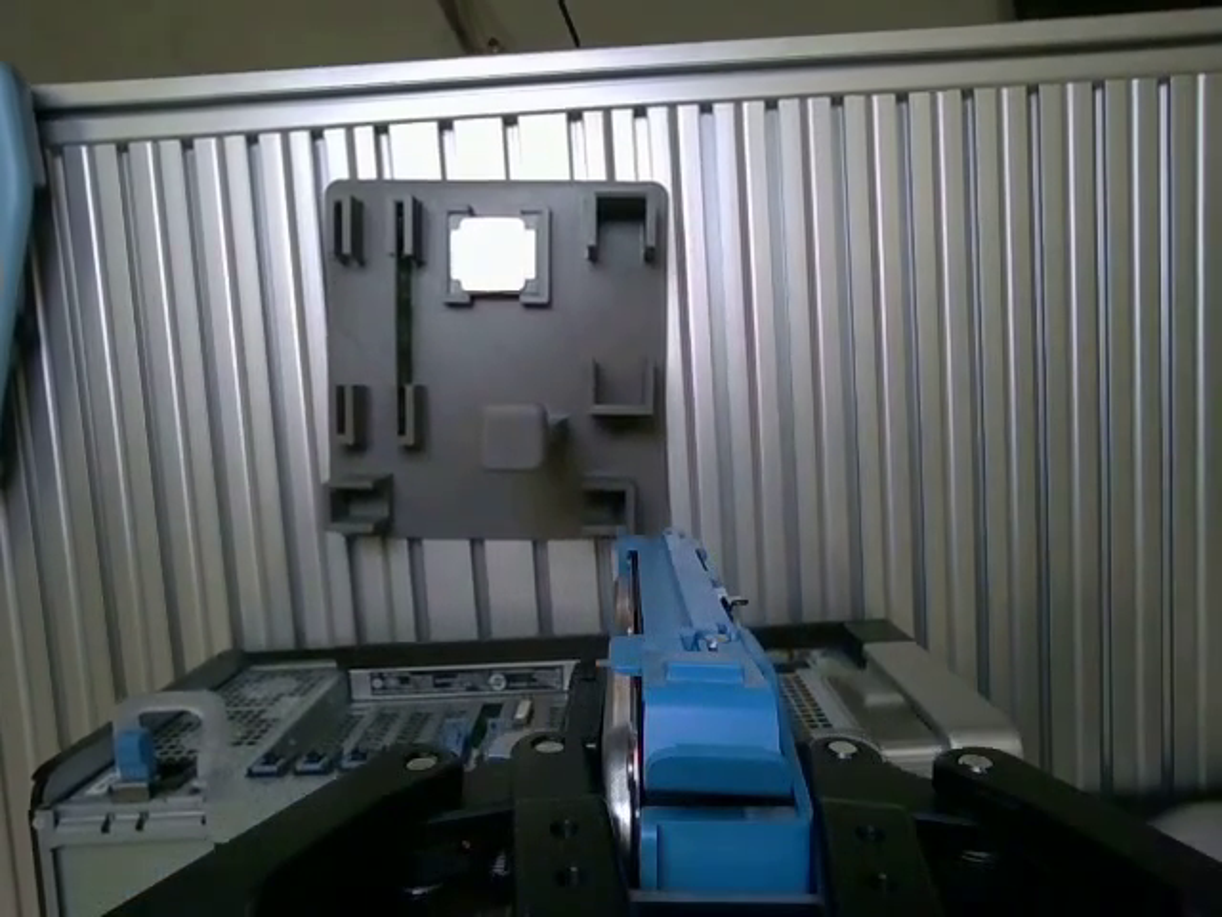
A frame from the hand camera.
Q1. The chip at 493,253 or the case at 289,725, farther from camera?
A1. That's the chip.

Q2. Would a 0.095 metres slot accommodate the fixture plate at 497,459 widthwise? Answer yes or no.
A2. no

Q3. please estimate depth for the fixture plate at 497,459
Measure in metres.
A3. Close to 0.324 metres.

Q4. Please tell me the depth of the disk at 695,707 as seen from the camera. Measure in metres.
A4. The disk at 695,707 sits about 0.112 metres away.

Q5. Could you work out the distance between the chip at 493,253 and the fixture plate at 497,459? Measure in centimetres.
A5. It comes to 17.0 centimetres.

